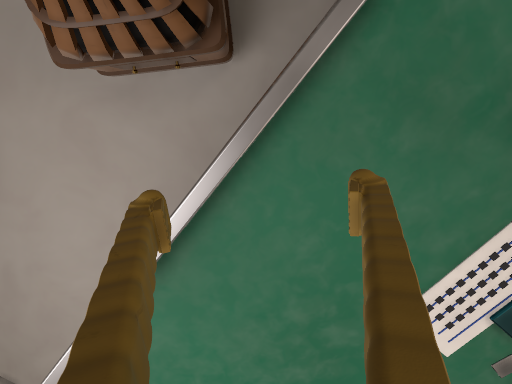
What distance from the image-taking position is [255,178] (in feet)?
1.509

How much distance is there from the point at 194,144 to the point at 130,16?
594 millimetres

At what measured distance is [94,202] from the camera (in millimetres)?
1323

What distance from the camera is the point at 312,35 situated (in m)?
0.369

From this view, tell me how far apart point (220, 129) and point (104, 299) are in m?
1.160

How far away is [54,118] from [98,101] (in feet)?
0.676

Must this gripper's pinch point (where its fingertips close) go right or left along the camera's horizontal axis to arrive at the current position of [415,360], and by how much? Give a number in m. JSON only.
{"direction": "right", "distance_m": 0.038}

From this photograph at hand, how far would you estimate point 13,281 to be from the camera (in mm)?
1452

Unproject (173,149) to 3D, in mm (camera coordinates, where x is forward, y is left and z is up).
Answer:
(1248, 355, 183)

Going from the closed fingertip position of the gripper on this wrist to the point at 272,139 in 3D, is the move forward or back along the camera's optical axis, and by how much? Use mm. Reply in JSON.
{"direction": "forward", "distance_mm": 208}

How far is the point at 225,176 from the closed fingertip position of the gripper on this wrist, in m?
0.201

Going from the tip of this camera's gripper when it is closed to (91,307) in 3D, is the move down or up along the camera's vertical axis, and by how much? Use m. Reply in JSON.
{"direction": "down", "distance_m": 0.033}

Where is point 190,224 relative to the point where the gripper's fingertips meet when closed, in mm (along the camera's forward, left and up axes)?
(251, 110, -45)

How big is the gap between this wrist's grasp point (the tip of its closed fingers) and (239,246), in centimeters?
27.8

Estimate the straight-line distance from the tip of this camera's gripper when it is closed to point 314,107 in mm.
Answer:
250

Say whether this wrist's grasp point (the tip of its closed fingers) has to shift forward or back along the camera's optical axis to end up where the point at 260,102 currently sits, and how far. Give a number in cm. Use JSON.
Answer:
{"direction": "forward", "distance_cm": 16.0}

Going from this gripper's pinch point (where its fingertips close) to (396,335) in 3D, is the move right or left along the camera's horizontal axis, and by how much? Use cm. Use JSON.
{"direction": "right", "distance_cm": 3.7}

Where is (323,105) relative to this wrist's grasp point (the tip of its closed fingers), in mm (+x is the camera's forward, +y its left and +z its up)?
(192, -98, 136)

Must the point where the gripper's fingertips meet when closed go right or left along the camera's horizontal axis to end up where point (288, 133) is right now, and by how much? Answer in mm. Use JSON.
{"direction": "right", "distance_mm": 48}

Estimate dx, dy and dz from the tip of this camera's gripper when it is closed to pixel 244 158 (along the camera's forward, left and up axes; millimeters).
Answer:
(217, 19, 61)
